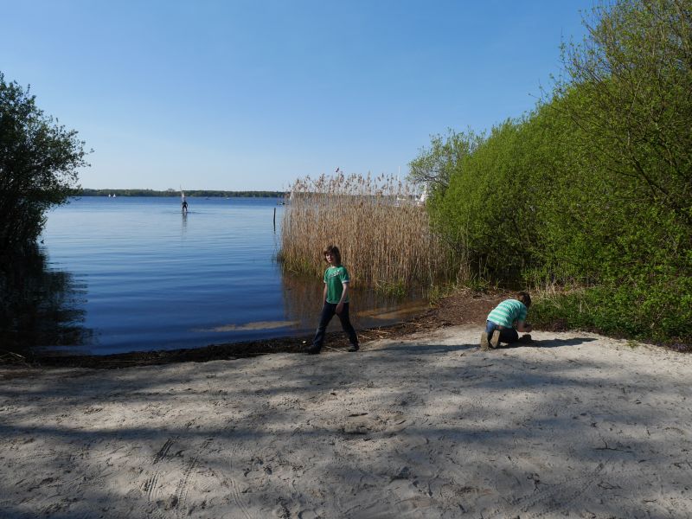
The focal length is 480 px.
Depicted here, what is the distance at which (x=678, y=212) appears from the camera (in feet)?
23.3

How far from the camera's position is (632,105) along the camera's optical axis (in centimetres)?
715

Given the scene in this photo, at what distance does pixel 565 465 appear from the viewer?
140 inches

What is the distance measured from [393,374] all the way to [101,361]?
15.6 ft

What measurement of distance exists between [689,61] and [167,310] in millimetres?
11271

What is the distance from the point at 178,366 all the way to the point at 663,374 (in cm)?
619

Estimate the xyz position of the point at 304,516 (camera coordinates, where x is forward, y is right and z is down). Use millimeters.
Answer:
(2994, -255, 1595)

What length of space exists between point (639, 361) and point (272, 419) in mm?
4708

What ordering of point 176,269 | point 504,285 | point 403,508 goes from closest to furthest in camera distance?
point 403,508 < point 504,285 < point 176,269

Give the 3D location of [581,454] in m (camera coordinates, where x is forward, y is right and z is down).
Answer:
(3.72, 1.81, 1.50)

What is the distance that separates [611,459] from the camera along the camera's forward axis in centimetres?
363

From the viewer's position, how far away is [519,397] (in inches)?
192

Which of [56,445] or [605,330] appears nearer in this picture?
[56,445]

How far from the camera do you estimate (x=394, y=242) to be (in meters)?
14.5

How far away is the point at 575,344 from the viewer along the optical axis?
700cm

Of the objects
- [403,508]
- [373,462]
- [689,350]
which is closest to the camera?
[403,508]

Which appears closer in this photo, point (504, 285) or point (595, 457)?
point (595, 457)

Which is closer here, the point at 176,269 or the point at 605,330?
the point at 605,330

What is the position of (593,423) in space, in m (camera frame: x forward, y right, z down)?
(4.24, 2.18, 1.44)

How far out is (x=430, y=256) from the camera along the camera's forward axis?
14.8m

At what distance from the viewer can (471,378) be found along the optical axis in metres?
5.53

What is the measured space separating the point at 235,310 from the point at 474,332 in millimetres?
6074

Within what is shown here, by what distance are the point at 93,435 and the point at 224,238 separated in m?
29.9
